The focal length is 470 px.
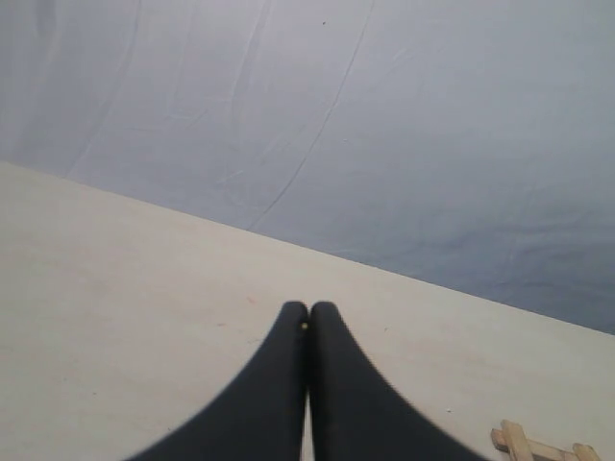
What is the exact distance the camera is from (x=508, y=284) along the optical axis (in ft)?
2.94

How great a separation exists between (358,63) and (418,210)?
0.28 m

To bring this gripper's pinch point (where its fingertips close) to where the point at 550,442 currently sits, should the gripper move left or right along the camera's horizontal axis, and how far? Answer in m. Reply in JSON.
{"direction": "right", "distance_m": 0.236}

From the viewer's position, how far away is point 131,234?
603mm

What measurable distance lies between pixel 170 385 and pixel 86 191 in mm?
394

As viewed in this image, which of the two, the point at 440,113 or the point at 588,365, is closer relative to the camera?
the point at 588,365

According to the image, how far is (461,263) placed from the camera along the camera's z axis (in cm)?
87.9

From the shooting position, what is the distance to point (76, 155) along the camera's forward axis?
0.77 m

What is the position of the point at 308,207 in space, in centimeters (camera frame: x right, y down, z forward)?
(0.6, -0.2, 83.3)

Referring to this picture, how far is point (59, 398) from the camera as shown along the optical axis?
351 mm

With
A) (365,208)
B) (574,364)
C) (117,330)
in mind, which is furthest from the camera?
(365,208)

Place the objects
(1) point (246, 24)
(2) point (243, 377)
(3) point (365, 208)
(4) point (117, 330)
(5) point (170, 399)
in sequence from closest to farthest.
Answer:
(2) point (243, 377)
(5) point (170, 399)
(4) point (117, 330)
(1) point (246, 24)
(3) point (365, 208)

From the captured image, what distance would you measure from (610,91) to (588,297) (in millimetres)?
380

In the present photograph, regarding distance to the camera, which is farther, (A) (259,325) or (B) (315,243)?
(B) (315,243)

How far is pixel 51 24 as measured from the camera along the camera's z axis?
0.71 m

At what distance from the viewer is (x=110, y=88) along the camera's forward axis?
29.39 inches

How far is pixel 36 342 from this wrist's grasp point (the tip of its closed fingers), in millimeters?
363

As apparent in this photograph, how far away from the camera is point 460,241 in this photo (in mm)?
866

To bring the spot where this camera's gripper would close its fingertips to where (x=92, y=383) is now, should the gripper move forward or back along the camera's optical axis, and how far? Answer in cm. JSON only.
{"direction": "forward", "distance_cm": 25.3}

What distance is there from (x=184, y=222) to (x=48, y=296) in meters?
0.25

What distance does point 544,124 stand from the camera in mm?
804

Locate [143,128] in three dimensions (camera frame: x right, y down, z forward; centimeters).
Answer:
(-26.3, -13.1, 77.0)

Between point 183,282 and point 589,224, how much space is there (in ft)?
2.39

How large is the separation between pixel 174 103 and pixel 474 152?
0.51 metres

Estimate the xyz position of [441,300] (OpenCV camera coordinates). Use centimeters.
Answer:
(19.6, 13.1, 68.4)

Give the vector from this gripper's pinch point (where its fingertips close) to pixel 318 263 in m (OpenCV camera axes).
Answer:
(0.017, 0.046, 0.558)
